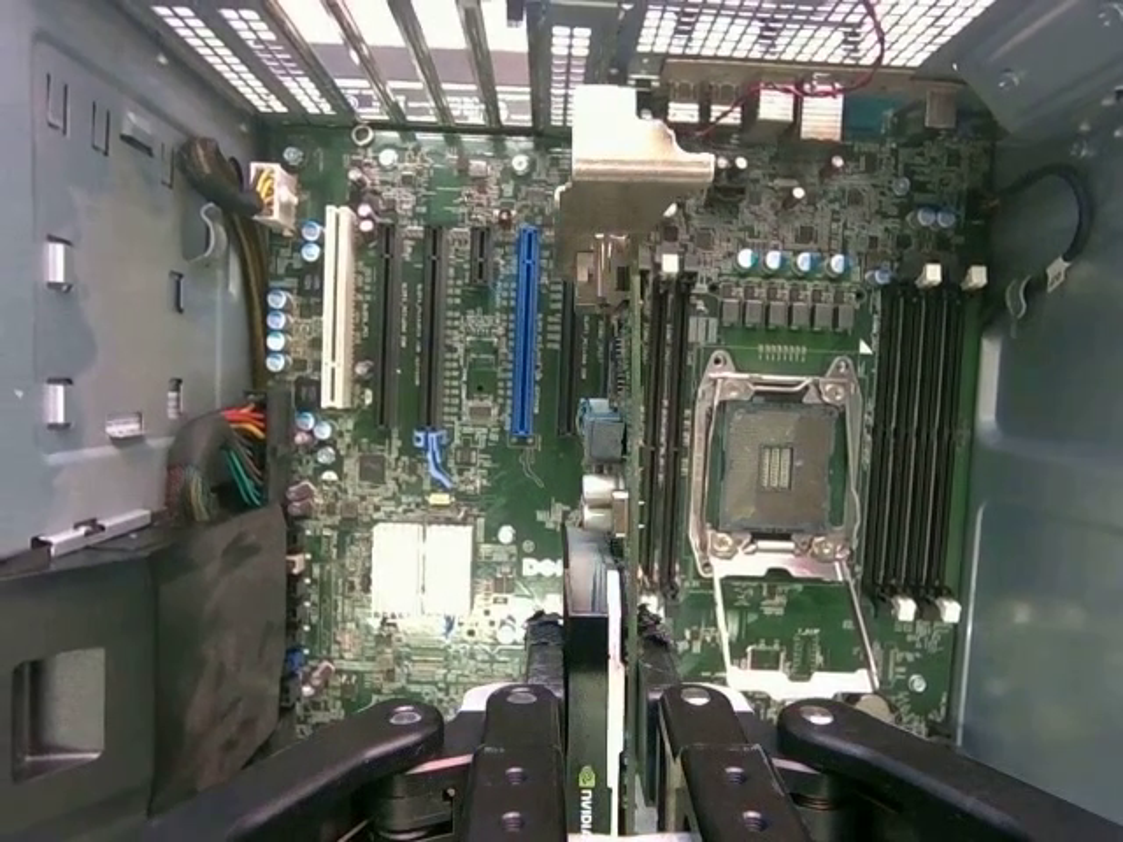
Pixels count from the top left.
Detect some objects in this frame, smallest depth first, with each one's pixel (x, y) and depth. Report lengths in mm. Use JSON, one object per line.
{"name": "colorful wire bundle", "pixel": [190, 495], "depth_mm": 240}
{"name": "colorful wire bundle", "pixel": [248, 423], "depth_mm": 277}
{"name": "green computer motherboard", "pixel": [448, 483], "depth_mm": 298}

